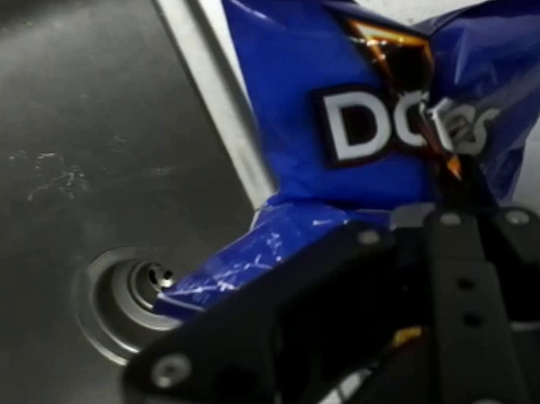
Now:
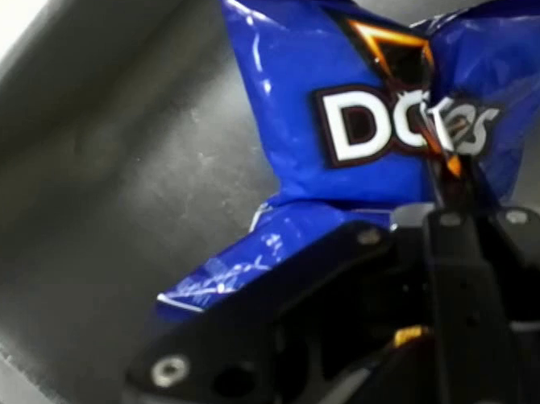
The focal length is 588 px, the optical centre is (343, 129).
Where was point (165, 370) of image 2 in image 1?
on the gripper
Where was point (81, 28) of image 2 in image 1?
out of view
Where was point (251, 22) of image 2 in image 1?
moved
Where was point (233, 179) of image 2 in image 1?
out of view
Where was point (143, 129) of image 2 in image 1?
out of view
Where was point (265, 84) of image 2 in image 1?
moved
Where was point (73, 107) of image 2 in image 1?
out of view
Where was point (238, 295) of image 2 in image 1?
on the gripper
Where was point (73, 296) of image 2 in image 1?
out of view
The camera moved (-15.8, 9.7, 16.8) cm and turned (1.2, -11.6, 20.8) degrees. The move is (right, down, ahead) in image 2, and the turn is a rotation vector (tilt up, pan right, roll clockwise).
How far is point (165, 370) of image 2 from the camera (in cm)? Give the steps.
Match in image 1: it moves with the camera, so can't triangulate
Depth ~ 8.5 cm
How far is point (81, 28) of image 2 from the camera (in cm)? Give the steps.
Match in image 1: out of view, so can't triangulate
Depth ~ 22.1 cm
